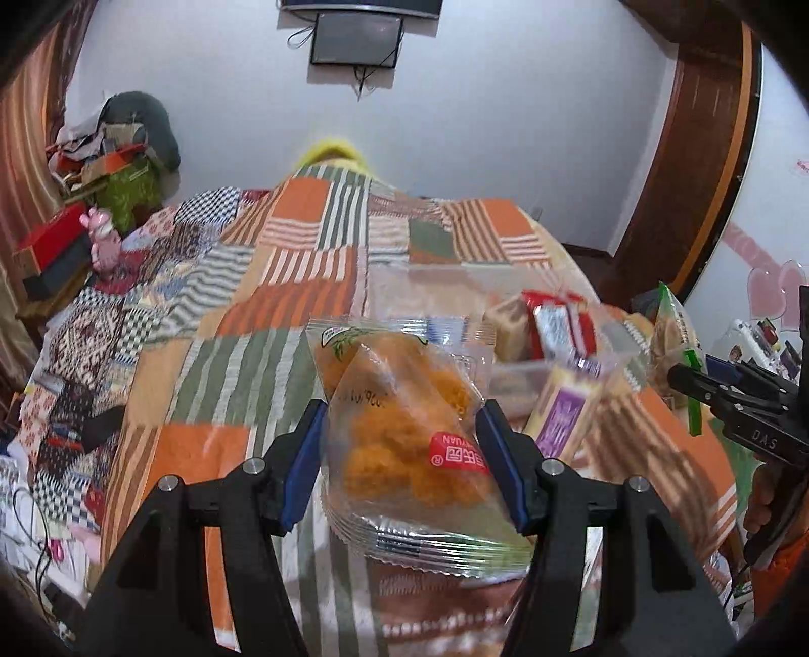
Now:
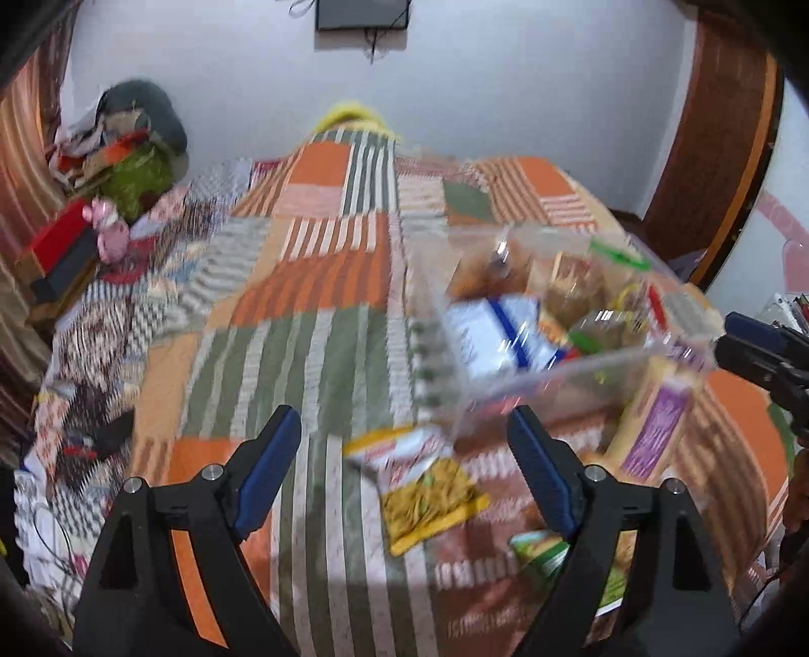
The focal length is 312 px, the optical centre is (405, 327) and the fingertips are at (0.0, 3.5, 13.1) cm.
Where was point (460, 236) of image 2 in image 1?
[419, 270]
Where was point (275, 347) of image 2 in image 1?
[253, 354]
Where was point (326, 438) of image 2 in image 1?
[289, 424]
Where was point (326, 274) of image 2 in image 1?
[300, 298]
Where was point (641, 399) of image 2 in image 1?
[543, 400]
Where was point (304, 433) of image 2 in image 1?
[272, 420]
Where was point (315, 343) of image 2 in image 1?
[285, 352]
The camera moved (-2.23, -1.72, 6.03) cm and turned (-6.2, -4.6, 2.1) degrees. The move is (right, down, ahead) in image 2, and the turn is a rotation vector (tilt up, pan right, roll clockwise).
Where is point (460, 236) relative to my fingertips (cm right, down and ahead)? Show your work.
Match in image 1: (419, 270)
Lens distortion: too large to triangulate
Depth ≈ 25.5 cm
Right of the camera ≈ 4.7 cm
Down from the camera ≈ -7.8 cm
From the fingertips = (right, down, depth) − fingertips = (4.7, -7.8, 25.5) − (0.0, 3.5, 13.1) = (4.7, -11.3, 12.4) cm
Would closing now pinch that exact spot? no
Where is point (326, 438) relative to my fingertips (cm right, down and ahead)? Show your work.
Match in image 1: (289, 424)
Lens distortion: small
With the camera's turn undone = (289, 424) rotated by (6.2, 4.6, -2.1) degrees = (322, 390)
Parallax in y = 390 − 438 = -48 px
Pixels from centre = 390 − 327 = 63 px
Depth = (focal length × move down − pixels from centre × move ahead) / parallax = (312 × (-1.72) − 63 × 6.03) / (-48) = (-536.64 − 379.89) / (-48) = -916.53 / (-48) = 19.1 cm
Right of the camera ≈ -5.2 cm
Down from the camera ≈ 7.3 cm
From the fingertips = (right, down, depth) − fingertips = (-5.2, 7.3, 19.1) − (0.0, 3.5, 13.1) = (-5.2, 3.8, 6.0) cm
Would closing now pinch that exact spot? no
